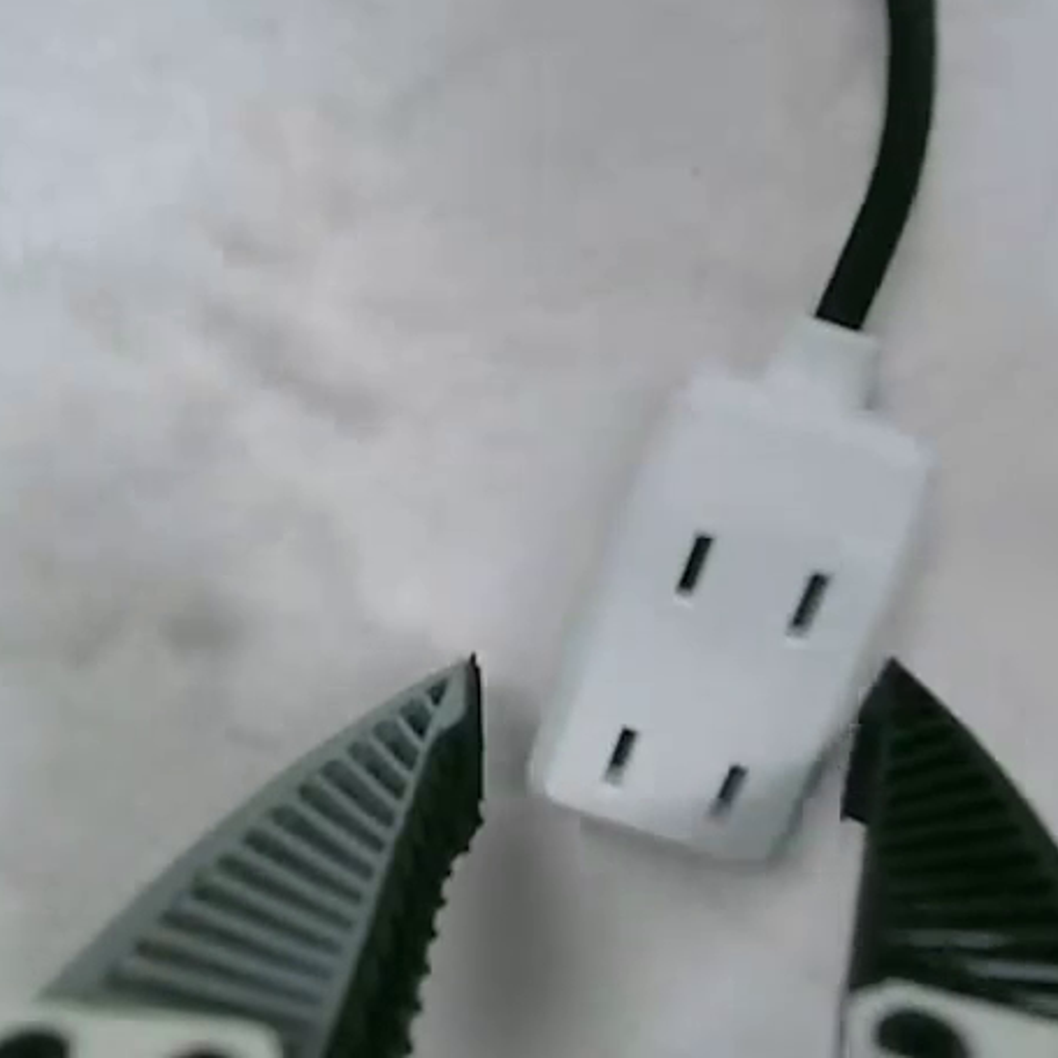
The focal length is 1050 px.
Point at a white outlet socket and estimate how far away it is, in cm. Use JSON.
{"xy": [727, 643], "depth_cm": 12.4}
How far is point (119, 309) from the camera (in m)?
0.132
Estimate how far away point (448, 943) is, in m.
0.150
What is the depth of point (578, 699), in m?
0.129
